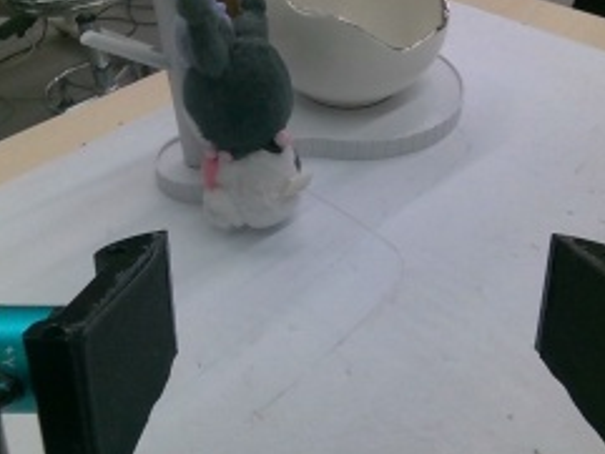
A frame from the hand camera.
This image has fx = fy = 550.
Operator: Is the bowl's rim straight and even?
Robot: No, the bowl's rim is wavy.
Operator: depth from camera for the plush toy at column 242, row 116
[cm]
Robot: Around 27.6 cm.
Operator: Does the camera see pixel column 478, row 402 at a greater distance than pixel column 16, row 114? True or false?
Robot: false
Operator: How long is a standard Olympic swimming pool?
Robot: An Olympic swimming pool is 50 metres long.
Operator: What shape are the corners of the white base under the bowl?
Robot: Rounded
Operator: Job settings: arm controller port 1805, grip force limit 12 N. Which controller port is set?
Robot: Port 1805
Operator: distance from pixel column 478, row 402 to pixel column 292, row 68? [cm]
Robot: The distance is about 23.2 cm.
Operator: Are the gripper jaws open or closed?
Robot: Open
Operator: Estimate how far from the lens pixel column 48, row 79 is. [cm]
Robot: About 168.3 cm.
